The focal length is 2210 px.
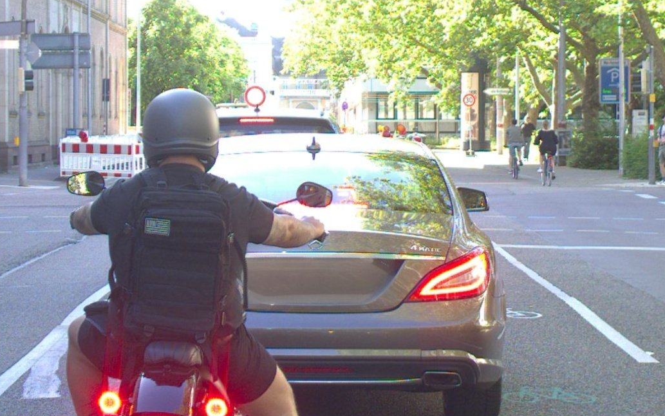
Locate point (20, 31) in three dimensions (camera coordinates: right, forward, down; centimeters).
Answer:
(-775, 5472, -435)

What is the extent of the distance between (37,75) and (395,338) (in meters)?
56.7

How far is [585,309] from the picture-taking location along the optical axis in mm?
18076

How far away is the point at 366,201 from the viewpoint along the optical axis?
10171mm

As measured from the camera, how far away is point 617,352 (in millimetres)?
14679

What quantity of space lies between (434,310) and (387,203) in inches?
45.0

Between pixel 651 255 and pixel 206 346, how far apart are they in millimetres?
19094

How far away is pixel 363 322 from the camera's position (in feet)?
32.7

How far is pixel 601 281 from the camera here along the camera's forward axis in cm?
2124

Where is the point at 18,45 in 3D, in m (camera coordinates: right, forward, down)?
(-7.72, 54.20, -3.98)

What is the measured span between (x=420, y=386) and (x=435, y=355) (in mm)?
159

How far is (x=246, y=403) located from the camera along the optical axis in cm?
733

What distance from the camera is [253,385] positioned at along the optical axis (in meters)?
7.23

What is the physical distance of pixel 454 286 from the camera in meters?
10.1

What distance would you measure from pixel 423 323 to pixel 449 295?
0.19m

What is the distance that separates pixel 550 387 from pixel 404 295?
3101 millimetres

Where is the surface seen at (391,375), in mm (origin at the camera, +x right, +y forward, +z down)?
(264, 9890, 746)

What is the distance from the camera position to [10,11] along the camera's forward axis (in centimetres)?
6222
